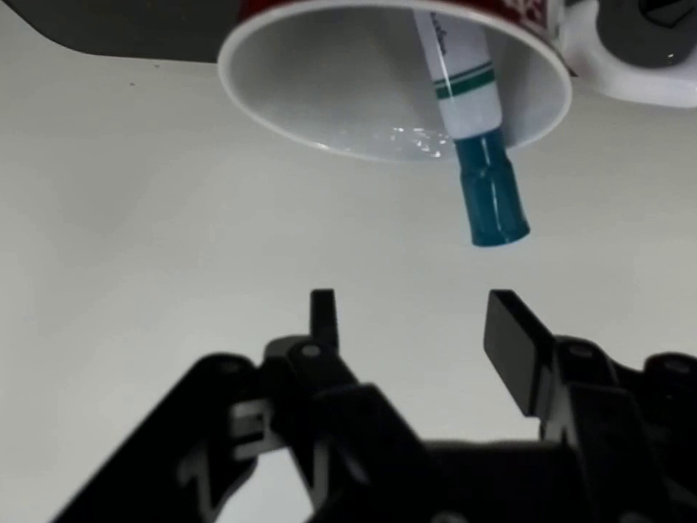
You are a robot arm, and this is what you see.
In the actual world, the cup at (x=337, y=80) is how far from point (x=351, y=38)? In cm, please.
1.2 centimetres
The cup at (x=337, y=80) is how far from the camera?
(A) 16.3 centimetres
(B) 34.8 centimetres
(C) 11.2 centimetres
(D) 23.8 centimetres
A
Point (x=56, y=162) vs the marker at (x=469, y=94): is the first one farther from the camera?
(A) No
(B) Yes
B
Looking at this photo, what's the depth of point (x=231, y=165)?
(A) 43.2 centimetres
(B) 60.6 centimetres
A
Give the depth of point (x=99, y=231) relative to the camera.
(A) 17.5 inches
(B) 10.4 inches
A
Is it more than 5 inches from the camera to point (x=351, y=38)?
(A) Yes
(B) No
A
